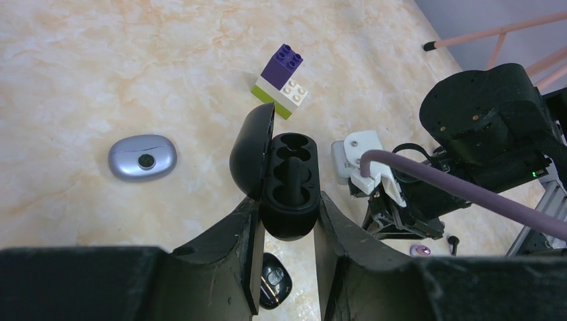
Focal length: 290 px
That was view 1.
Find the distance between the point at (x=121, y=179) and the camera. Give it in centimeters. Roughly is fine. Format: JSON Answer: {"result_cm": 29}
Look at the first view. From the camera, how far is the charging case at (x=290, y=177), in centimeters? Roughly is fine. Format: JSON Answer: {"result_cm": 11}
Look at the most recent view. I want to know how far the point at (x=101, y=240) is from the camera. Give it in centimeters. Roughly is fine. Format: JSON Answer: {"result_cm": 27}
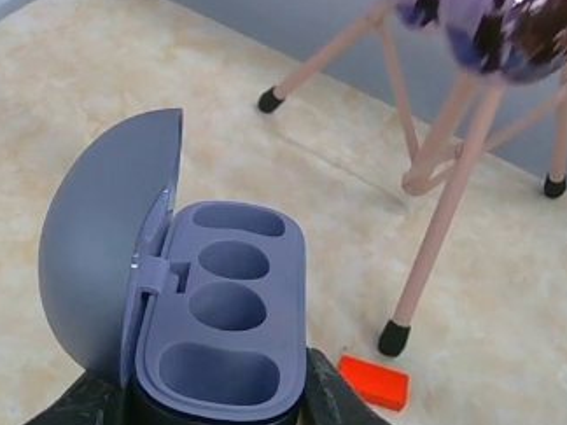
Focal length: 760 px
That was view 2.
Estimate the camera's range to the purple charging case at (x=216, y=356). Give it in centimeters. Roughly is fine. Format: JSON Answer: {"result_cm": 12}
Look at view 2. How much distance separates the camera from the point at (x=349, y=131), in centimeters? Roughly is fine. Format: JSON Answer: {"result_cm": 76}
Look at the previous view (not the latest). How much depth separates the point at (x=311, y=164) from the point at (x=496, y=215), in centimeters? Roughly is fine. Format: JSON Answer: {"result_cm": 42}
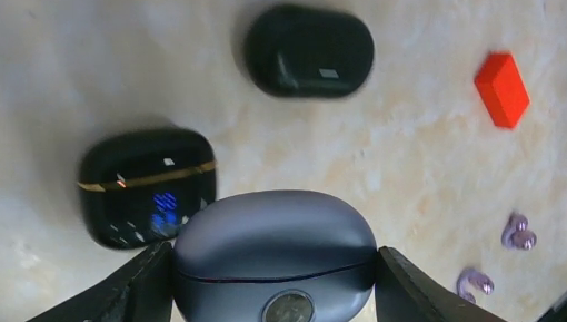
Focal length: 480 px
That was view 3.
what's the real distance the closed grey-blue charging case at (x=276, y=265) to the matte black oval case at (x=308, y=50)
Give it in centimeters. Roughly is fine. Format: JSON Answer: {"result_cm": 10}
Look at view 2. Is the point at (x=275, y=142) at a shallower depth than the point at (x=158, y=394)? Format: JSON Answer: {"result": false}
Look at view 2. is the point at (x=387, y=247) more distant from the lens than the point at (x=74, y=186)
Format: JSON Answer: {"result": true}
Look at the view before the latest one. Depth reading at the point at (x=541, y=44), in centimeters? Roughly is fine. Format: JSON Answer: {"result_cm": 9}
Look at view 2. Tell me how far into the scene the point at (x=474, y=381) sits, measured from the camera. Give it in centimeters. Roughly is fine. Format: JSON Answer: {"result_cm": 57}
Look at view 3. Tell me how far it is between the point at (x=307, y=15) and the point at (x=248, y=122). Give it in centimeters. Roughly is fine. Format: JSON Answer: {"result_cm": 5}
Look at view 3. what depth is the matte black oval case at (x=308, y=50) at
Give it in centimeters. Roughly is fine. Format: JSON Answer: {"result_cm": 20}
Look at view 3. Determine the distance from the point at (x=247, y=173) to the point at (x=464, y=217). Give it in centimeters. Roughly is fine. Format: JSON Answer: {"result_cm": 19}
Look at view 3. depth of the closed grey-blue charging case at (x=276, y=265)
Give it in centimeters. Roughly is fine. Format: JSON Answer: {"result_cm": 13}
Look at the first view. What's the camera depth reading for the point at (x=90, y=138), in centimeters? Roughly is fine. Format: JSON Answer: {"result_cm": 29}
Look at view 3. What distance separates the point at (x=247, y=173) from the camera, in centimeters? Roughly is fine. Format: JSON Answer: {"result_cm": 22}
